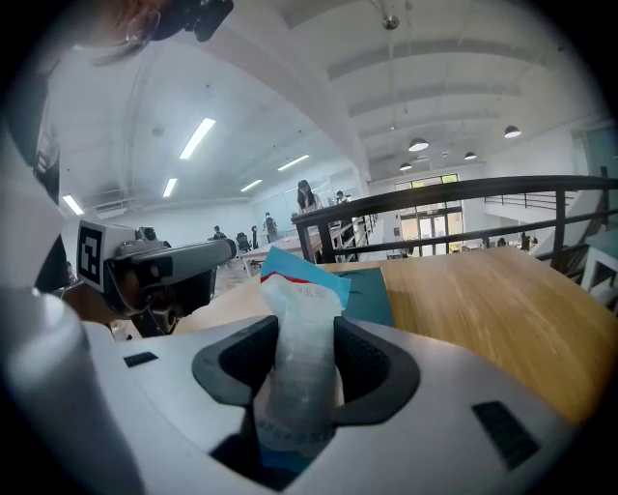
Prompt: Depth to pixel (x=315, y=162), please.
Response: Roughly 5.6 meters from the viewpoint.

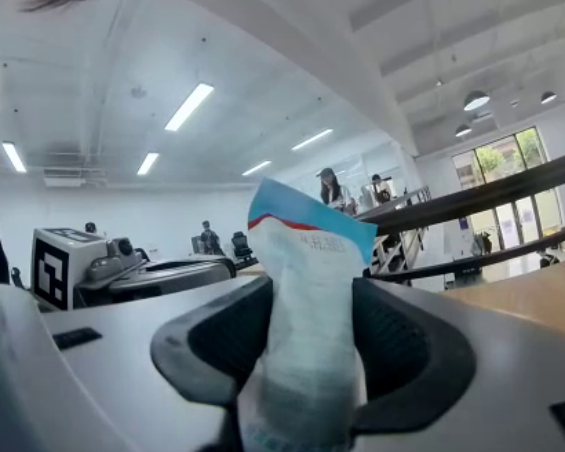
Prompt: Depth to pixel (x=183, y=117), please.
Response: Roughly 2.7 meters from the viewpoint.

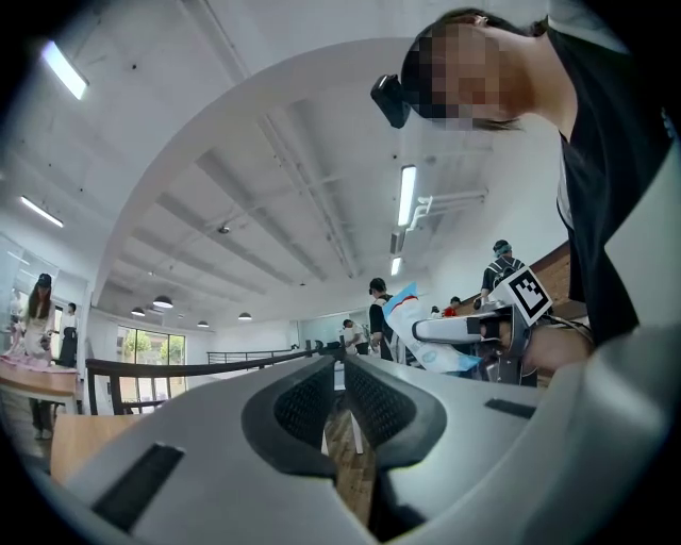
Prompt: Depth to pixel (x=298, y=248), please.
Response: Roughly 4.6 meters from the viewpoint.

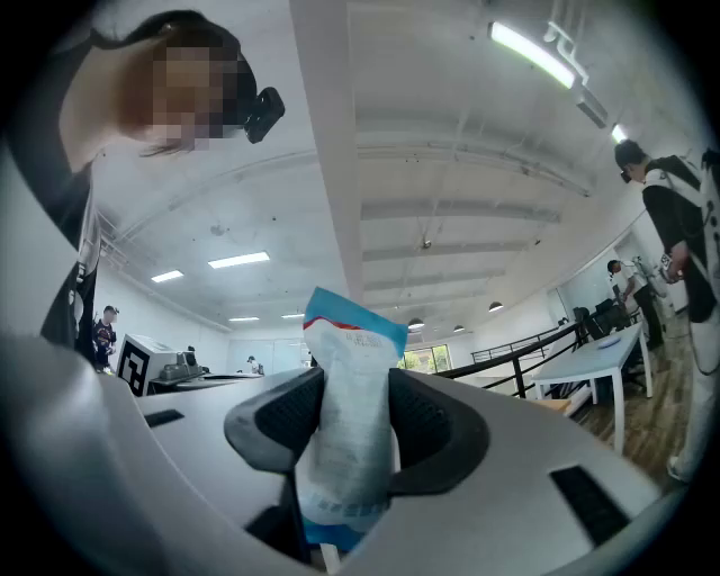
Prompt: Depth to pixel (x=334, y=171), please.
Response: Roughly 0.9 meters from the viewpoint.

